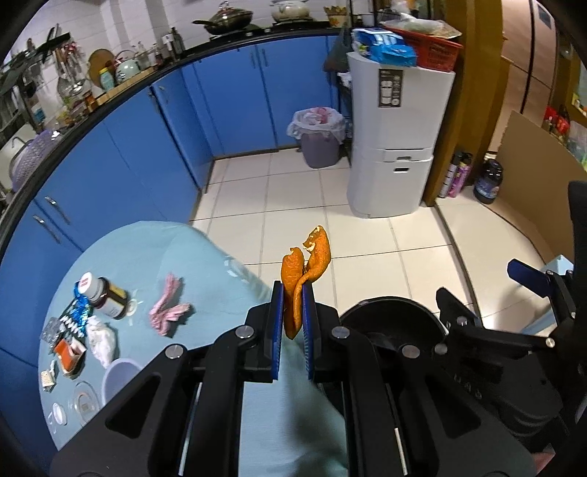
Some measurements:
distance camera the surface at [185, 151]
106.6 centimetres

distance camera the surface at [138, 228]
32.3 centimetres

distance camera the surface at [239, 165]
144.2 centimetres

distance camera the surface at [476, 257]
77.4 centimetres

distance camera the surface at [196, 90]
105.6 centimetres

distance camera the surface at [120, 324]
21.9 centimetres

